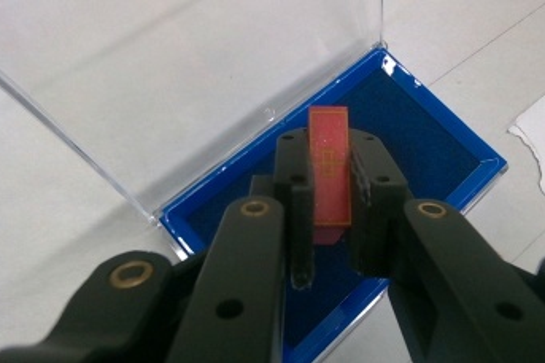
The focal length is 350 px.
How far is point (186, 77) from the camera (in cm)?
17.6
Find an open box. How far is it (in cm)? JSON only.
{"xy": [431, 147], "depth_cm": 15.8}
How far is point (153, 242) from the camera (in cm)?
15.0
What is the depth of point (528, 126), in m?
0.18
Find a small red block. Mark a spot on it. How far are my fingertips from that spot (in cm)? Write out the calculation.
Where the fingertips would meet: at (315, 176), depth ≈ 10.8 cm
Small red block: at (329, 180), depth ≈ 10.3 cm
Forward = object depth - fingertip depth = 10.3 - 10.8 = -0.5 cm
Right of the fingertips ≈ 0.4 cm
Down from the fingertips ≈ 0.2 cm
Straight-line distance = √(forward² + right² + down²) = √((-0.5)² + 0.4² + 0.2²) = 0.7 cm
